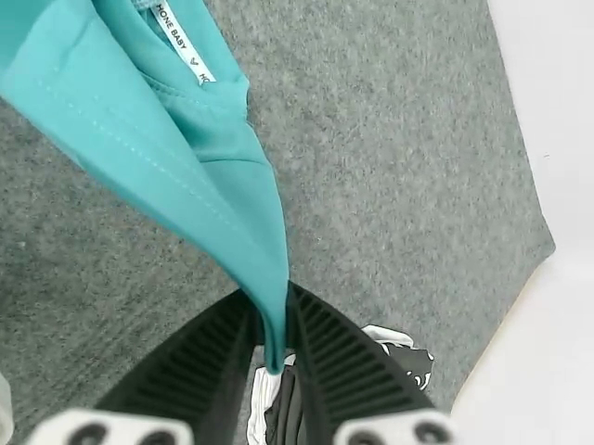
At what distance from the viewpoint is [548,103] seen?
46.8 centimetres

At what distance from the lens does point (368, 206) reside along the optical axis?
377 millimetres

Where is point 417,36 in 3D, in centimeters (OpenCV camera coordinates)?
(10.1, -17.0, 38.2)

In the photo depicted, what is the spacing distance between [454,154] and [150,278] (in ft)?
1.078

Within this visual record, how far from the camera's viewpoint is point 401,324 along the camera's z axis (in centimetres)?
43.2

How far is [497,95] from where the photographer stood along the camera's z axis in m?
0.474

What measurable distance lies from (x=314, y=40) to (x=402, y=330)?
0.957ft

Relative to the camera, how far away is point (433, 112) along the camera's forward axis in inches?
16.23

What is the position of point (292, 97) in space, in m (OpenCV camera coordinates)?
(-0.009, -0.093, 0.311)

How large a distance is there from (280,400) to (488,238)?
330 mm

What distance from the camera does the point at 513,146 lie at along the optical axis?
1.673 ft

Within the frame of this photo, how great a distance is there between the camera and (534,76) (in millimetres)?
460

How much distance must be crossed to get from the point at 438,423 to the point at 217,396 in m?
0.044

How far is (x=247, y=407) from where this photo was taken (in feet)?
1.091

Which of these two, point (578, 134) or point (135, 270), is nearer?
point (135, 270)

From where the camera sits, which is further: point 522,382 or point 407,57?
point 522,382

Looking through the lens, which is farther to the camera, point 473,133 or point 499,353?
point 499,353
